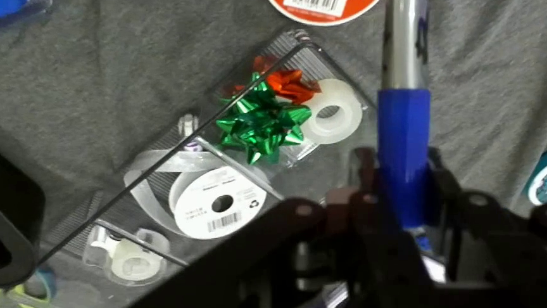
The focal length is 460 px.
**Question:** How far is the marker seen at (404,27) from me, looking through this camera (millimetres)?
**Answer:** roughly 141 millimetres

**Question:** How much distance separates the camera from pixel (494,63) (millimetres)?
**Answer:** roughly 374 millimetres

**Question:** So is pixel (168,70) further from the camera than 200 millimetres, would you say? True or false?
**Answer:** true

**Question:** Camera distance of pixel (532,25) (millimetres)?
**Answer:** roughly 355 millimetres

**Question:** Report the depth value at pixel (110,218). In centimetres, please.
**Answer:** roughly 43 centimetres

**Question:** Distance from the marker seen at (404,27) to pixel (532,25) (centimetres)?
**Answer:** roughly 28 centimetres

